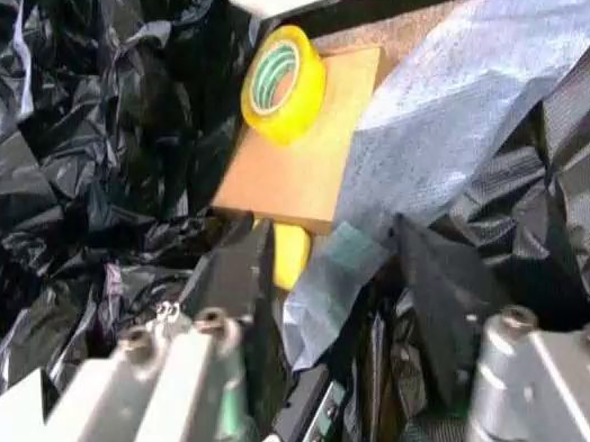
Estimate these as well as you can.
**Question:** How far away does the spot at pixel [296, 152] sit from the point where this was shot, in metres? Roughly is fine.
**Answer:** approximately 0.51 metres

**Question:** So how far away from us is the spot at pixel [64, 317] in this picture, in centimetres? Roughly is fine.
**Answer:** approximately 39 centimetres

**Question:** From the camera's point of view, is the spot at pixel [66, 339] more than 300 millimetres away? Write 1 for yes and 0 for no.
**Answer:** 1

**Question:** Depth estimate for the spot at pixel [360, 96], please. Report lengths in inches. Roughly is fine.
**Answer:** approximately 19 inches

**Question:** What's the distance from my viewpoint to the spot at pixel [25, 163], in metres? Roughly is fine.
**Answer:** approximately 0.50 metres

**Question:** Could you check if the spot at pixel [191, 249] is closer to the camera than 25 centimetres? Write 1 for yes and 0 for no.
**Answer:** 0

